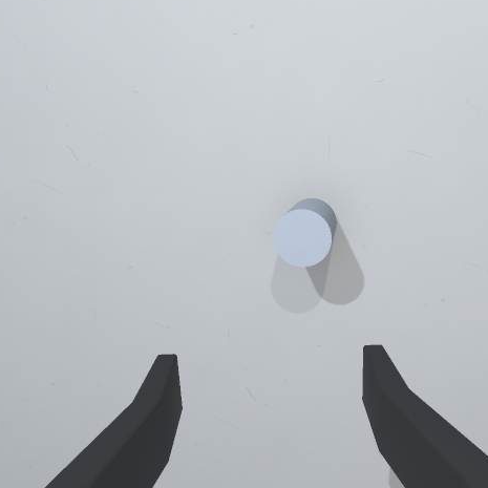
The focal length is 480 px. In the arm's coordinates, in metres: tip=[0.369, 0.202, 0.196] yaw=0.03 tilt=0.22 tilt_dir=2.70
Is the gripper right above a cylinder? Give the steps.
Cylinder: at (305, 232)
Spot straight below the gripper: (319, 254)
Gap right in the picture ≈ -0.010 m
Gap up in the picture ≈ 0.016 m
Picture right, in the arm's axes = (cos(yaw), sin(yaw)) = (cos(0.03), sin(0.03)) = (1.000, 0.030)
Picture up, in the arm's axes = (-sin(yaw), cos(yaw)) = (-0.030, 1.000)
Move = gap right × picture right + gap up × picture up = -0.010 × (1.000, 0.030) + 0.016 × (-0.030, 1.000) = (-0.010, 0.016) m
Target = tip + move = (0.369, 0.202) + (-0.010, 0.016) = (0.359, 0.218) m
Length of the move = √((-0.010)² + 0.016²) = 0.019 m
Lined up (within 0.02 m)? 0.019 < 0.02, so yes
